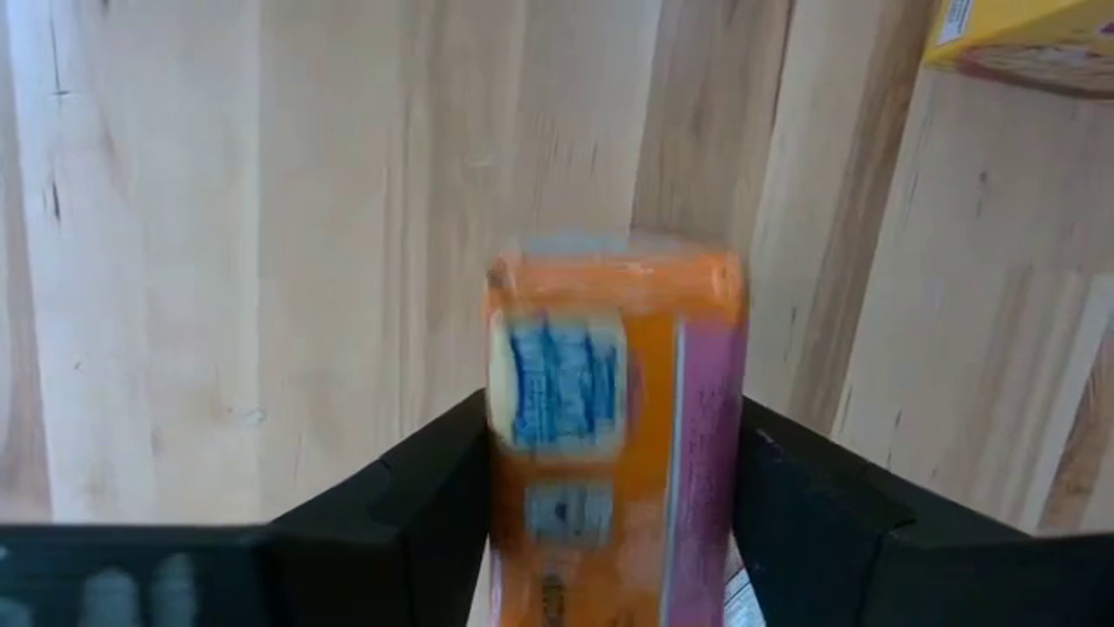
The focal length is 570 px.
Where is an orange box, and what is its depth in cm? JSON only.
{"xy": [617, 314], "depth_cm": 8.0}
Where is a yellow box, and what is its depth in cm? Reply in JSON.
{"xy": [1022, 42], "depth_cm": 15.4}
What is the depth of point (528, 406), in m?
0.081
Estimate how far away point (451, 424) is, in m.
0.087
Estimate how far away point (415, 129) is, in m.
0.197
